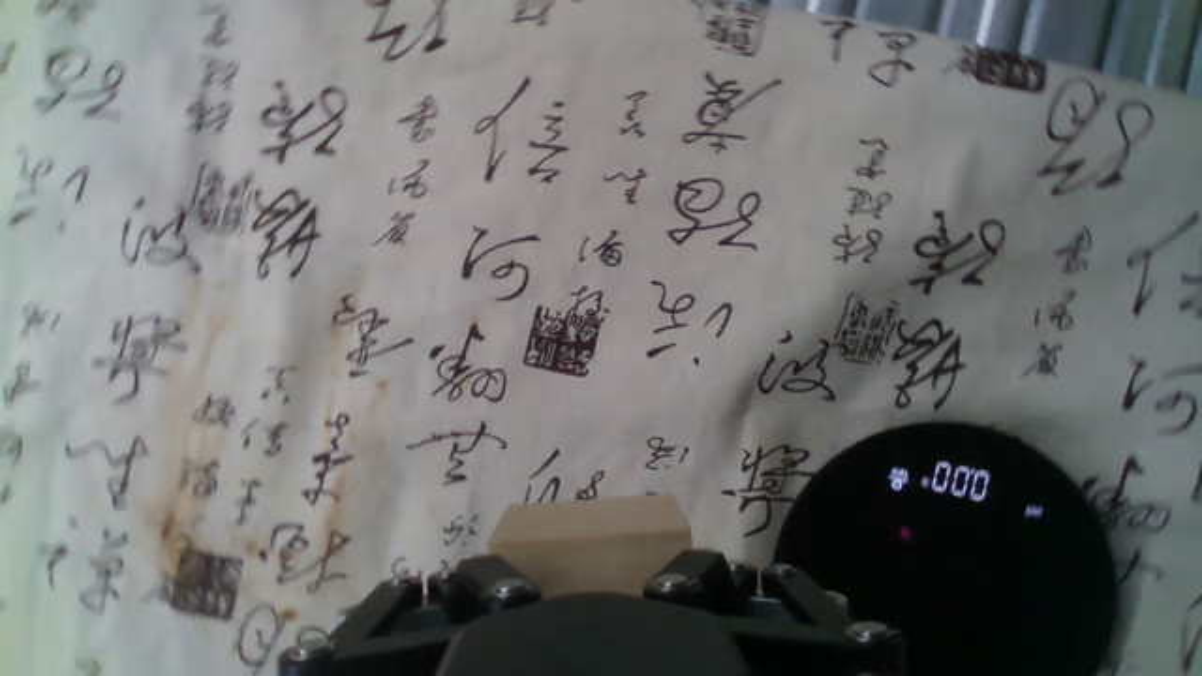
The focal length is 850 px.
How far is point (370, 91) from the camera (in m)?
0.396
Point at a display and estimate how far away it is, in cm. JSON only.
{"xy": [945, 526], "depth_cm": 36.7}
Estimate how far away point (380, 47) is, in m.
0.390
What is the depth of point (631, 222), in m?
0.391
